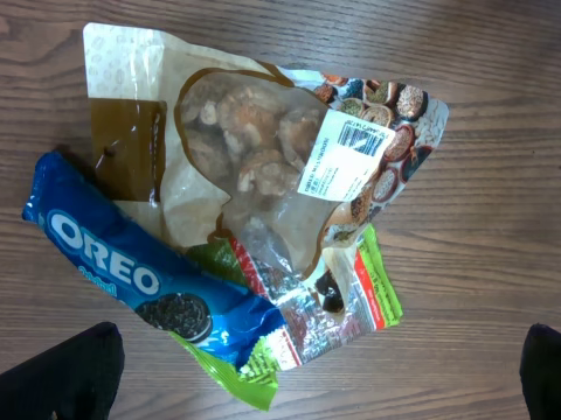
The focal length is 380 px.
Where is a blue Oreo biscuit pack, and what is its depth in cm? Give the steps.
Pixel: (189, 303)
Edges: (32, 188), (254, 344)
Span in pixels = √((254 - 32)² + (344 - 188)²) = 271 px
Actual span ≈ 17.9 cm
Depth = focal length · actual span / span in pixels = 380 · 17.9 / 271 = 25.1 cm
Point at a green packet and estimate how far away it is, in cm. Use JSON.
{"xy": [317, 331], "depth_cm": 29.1}
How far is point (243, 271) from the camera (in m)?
0.25
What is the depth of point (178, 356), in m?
0.32
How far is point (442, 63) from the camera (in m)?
0.28
